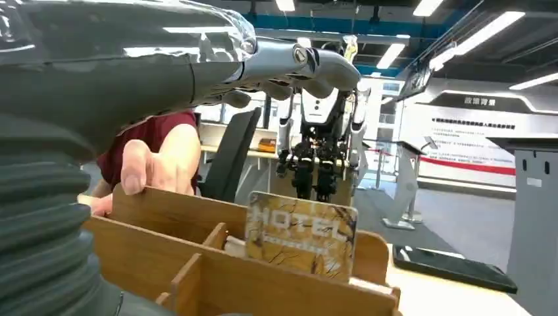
how far away is the gold-patterned card from the camera in this shot 122 millimetres
Figure out the length of the gold-patterned card. 47 millimetres
Is the gold-patterned card small enough across to fit a 20 millimetres opening? True or false? false
